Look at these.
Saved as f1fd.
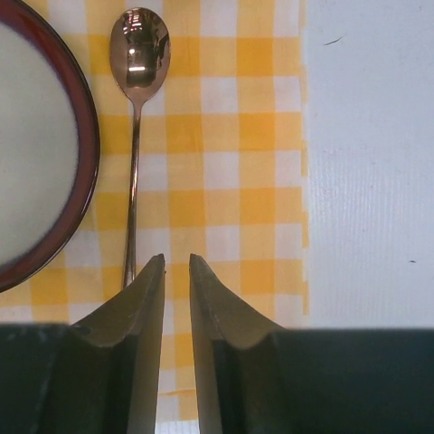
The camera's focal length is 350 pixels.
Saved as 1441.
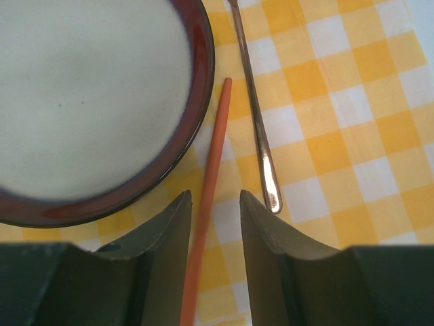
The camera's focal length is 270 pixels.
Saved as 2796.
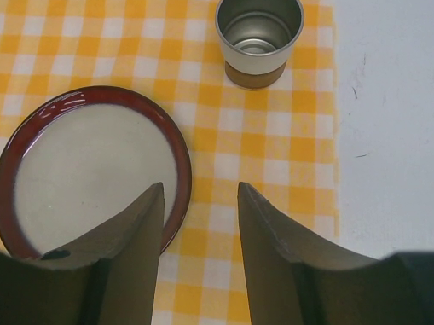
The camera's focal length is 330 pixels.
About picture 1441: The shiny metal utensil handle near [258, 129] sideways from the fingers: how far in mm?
Just about 28 millimetres right.
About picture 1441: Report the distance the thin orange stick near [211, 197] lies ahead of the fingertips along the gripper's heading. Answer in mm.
Estimated 12 millimetres.
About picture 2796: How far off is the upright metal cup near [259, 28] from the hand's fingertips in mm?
258 millimetres.
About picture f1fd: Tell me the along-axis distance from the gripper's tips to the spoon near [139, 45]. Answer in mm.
About 136 millimetres.
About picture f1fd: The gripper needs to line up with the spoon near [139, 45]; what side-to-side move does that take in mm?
23 millimetres left to line up with the spoon near [139, 45].
